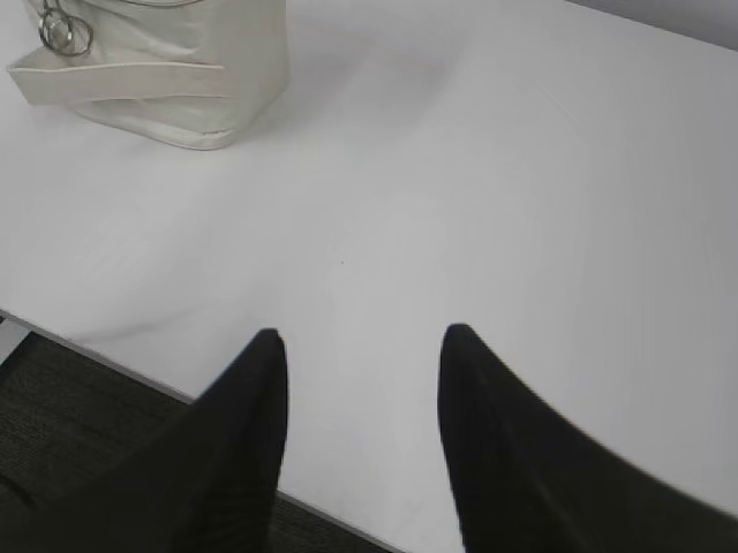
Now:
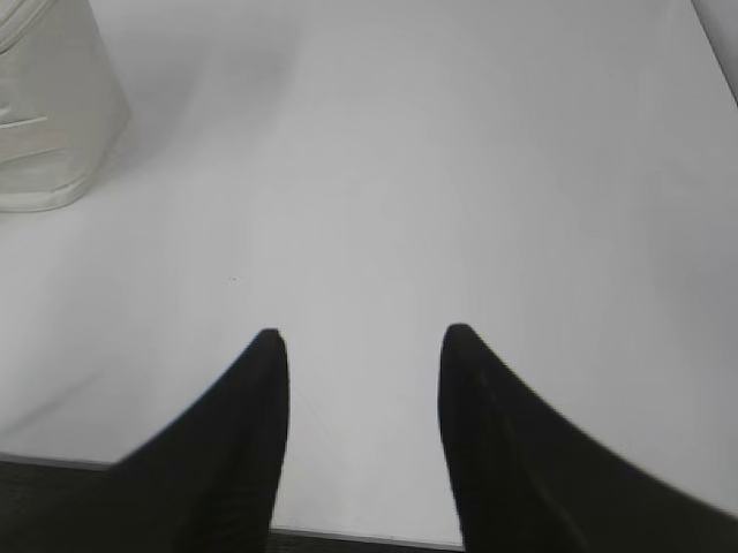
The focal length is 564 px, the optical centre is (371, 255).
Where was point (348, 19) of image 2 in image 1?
[516, 43]
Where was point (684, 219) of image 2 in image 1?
out of view
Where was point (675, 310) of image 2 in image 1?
out of view
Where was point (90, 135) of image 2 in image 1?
[251, 93]
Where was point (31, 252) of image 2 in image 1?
[170, 184]
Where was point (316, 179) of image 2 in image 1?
[442, 189]
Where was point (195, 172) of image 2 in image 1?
[331, 151]
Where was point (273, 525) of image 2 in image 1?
[315, 505]
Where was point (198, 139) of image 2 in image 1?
[342, 122]
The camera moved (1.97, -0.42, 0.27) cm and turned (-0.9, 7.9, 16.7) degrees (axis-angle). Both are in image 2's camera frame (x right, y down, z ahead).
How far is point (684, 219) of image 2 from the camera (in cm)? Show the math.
Match in image 1: out of view, so can't triangulate
Depth ≈ 41.8 cm
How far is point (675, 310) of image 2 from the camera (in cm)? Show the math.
Match in image 1: out of view, so can't triangulate
Depth ≈ 37.9 cm
